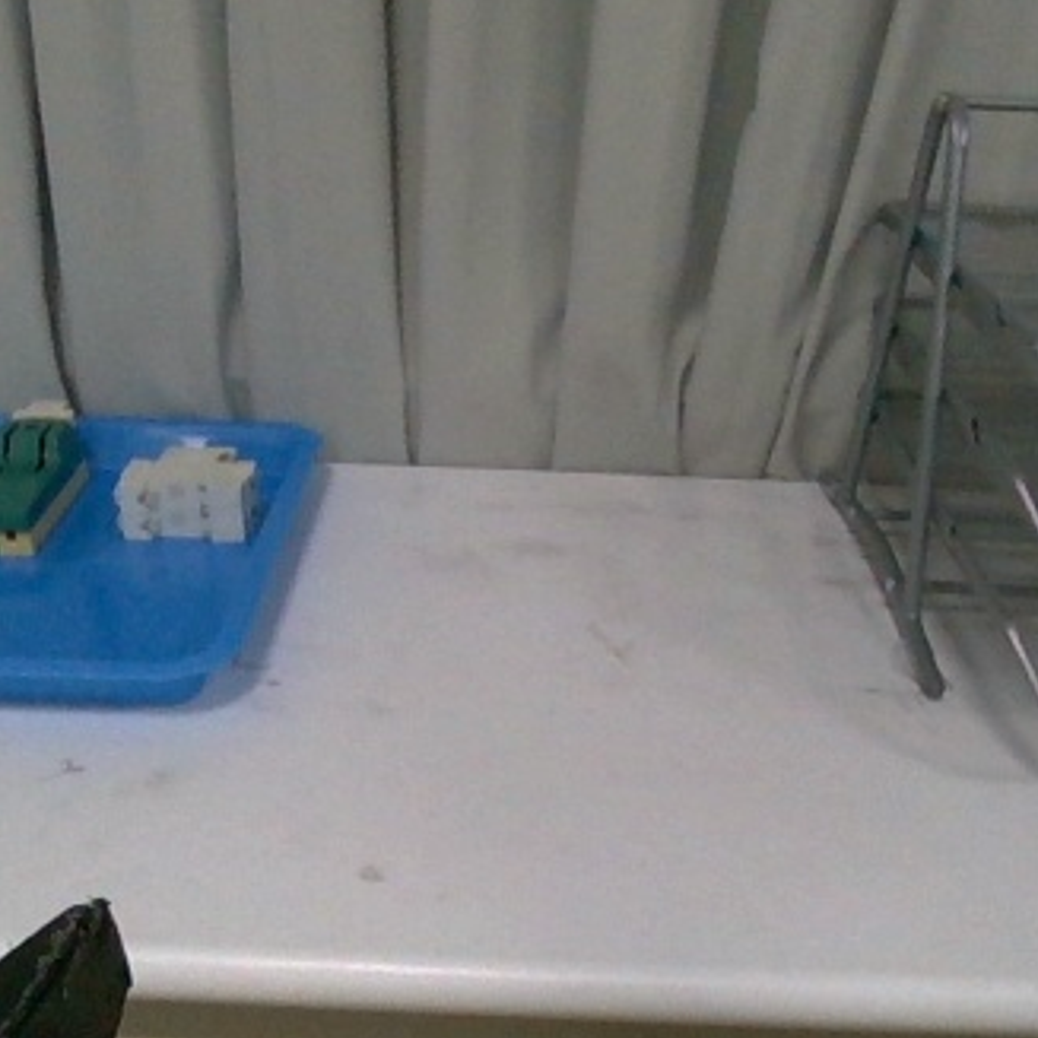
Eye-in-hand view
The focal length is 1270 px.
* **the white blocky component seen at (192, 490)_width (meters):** 0.05
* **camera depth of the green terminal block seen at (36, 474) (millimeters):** 750
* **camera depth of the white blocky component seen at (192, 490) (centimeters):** 73
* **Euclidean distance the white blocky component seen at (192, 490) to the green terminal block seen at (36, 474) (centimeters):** 10
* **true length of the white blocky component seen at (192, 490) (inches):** 3
